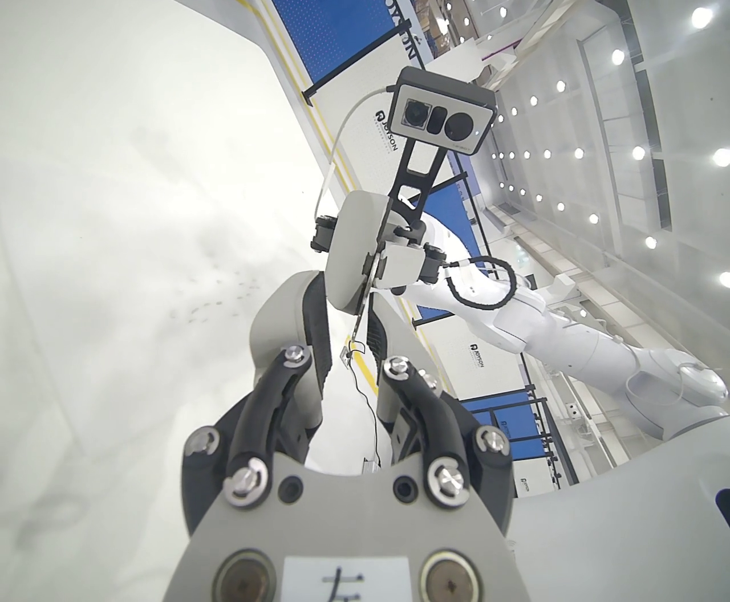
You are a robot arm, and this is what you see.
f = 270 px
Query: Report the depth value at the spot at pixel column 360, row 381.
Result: 208 cm.
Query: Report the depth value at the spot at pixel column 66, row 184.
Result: 18 cm.
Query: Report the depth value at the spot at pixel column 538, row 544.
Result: 29 cm.
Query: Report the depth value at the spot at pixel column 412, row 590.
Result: 5 cm.
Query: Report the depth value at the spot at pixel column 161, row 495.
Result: 19 cm.
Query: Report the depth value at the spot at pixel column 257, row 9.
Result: 220 cm.
